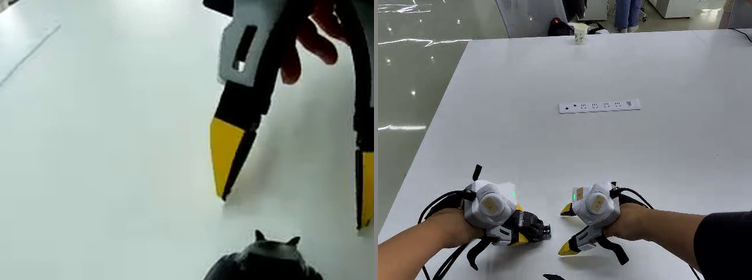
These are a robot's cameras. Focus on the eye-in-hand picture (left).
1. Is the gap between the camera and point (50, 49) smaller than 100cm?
Yes.
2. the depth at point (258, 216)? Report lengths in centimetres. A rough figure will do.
18cm.
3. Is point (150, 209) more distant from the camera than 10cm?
Yes.
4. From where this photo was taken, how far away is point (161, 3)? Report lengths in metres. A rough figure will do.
0.47m.
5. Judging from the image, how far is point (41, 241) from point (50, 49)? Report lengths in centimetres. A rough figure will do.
35cm.
